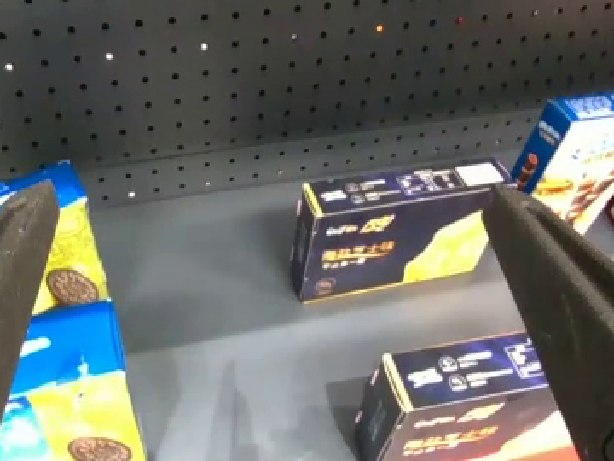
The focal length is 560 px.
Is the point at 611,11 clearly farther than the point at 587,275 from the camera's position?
Yes

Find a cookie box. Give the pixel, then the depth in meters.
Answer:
(58, 350), 0.254 meters

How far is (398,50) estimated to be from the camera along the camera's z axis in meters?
0.494

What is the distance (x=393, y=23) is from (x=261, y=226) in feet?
0.689

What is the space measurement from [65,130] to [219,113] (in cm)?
13.1

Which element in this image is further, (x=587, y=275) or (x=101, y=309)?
(x=101, y=309)

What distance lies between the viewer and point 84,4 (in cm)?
37.4

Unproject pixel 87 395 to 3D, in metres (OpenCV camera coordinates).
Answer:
(-0.105, 0.078, 0.256)

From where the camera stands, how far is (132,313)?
441 mm

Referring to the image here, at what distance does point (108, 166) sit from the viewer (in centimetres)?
48.7

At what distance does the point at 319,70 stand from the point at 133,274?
0.777 feet

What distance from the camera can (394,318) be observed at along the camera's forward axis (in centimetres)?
47.0

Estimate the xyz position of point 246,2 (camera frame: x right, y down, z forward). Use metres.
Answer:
(-0.047, -0.172, 0.413)

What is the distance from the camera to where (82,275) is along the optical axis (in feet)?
1.179

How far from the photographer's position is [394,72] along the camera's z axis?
50.8 centimetres

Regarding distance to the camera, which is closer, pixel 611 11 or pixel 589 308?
pixel 589 308

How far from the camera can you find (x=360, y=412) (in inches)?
15.09

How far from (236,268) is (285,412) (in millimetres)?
135
